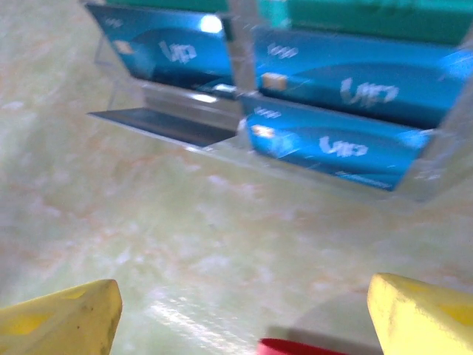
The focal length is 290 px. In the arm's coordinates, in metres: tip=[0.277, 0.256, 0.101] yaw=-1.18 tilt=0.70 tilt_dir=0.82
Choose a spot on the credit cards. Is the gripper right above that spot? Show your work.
Credit cards: at (333, 141)
Spot straight below the gripper: (291, 263)
Error right in the picture ~ 0.031 m
Error up in the picture ~ 0.062 m
Picture right, in the arm's axes = (cos(yaw), sin(yaw)) = (cos(-1.18), sin(-1.18)) = (0.381, -0.925)
Picture up, in the arm's axes = (-sin(yaw), cos(yaw)) = (0.925, 0.381)
Move = error right * picture right + error up * picture up = 0.031 * (0.381, -0.925) + 0.062 * (0.925, 0.381) = (0.069, -0.005) m
Goal = tip + move = (0.277, 0.256) + (0.069, -0.005) = (0.346, 0.251) m
Length of the move = sqrt(0.069**2 + (-0.005)**2) = 0.069 m
Lined up (within 0.02 m)? 0.069 >= 0.02, so no
